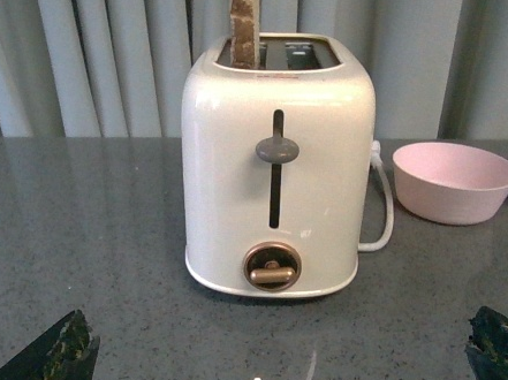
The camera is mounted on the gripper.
<question>Compared to 54 millimeters, is the toaster wider? True or false?</question>
<answer>true</answer>
